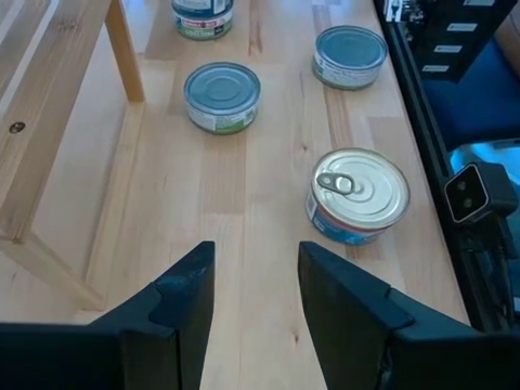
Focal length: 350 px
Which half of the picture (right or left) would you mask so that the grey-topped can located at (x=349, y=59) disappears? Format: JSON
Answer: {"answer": "right"}
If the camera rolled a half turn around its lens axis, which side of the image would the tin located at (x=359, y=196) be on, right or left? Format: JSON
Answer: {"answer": "left"}
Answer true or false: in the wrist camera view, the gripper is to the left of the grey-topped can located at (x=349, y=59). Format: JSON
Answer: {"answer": "true"}
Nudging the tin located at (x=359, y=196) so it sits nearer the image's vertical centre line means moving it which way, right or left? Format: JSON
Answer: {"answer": "left"}
